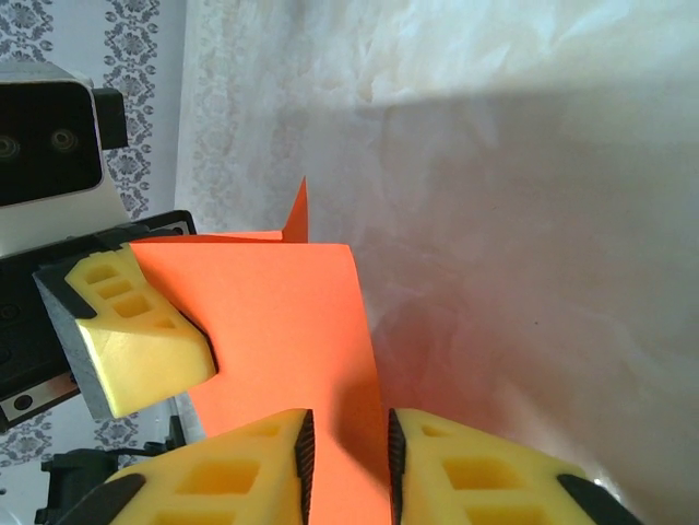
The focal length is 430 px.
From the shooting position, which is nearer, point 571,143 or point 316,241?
point 571,143

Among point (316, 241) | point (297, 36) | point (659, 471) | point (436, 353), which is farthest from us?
point (297, 36)

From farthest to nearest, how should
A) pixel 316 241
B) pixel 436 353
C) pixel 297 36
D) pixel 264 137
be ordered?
pixel 264 137 > pixel 297 36 > pixel 316 241 > pixel 436 353

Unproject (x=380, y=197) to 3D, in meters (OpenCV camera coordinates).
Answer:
(0.011, -0.026, 0.159)

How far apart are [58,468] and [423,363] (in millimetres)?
469

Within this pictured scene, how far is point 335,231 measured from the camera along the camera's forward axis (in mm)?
190

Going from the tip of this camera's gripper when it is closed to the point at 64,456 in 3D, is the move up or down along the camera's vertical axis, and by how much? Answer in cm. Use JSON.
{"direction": "down", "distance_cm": 16.2}

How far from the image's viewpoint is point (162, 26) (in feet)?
2.12

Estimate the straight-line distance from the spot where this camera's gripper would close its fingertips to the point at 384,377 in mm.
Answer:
62

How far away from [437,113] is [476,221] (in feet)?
0.13

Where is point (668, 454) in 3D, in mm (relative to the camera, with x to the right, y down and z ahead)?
(57, 33, 76)

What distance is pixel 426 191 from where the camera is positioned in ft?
0.45

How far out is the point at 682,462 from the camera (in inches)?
2.91

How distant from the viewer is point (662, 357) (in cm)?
7.7

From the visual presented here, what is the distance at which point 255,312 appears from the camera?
4.13 inches

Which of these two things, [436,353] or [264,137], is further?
[264,137]

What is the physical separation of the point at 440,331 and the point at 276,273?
2.31 inches

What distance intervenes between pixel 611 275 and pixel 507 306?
0.088 feet

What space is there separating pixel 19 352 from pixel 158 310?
7.0 cm

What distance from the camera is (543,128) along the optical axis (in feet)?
0.33

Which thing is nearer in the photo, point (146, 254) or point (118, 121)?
point (146, 254)

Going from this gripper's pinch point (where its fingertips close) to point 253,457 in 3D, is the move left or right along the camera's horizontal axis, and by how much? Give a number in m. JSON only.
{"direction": "left", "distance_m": 0.016}

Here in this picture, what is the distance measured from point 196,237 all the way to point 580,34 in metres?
0.11

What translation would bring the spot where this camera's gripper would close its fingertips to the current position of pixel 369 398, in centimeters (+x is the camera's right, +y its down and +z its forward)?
(0.3, -0.9, -0.6)

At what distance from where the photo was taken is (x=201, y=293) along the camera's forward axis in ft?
0.39

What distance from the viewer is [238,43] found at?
1.139ft

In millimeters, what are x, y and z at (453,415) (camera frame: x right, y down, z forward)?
(30, 43, 123)
